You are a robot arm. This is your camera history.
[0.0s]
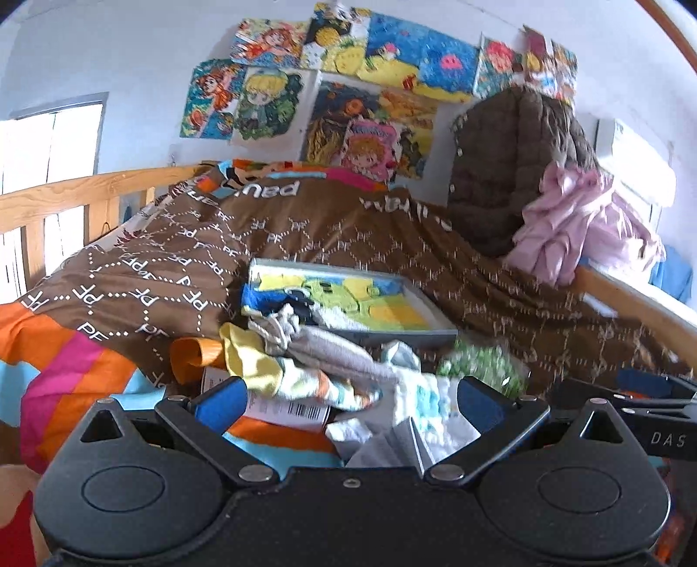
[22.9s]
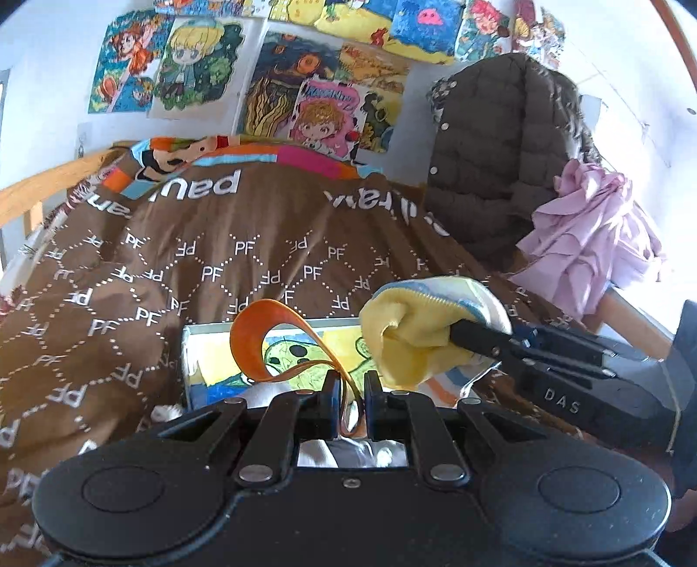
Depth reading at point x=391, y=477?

about 6.0 centimeters

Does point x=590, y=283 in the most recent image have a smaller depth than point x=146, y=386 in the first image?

no

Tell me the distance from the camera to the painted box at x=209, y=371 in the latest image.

about 35.8 centimeters

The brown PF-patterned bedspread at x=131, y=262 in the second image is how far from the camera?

about 38.8 centimeters

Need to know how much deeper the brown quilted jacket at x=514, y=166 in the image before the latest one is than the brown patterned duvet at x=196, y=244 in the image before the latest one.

about 32.3 centimeters

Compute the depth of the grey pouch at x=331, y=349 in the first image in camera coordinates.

about 30.5 centimeters

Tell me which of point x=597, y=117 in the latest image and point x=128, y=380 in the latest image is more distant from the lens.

point x=597, y=117 in the latest image

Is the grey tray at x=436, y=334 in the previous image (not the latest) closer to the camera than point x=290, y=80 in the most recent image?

yes

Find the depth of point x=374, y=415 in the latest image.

about 10.1 centimeters

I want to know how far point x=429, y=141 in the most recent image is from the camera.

about 108.3 centimeters

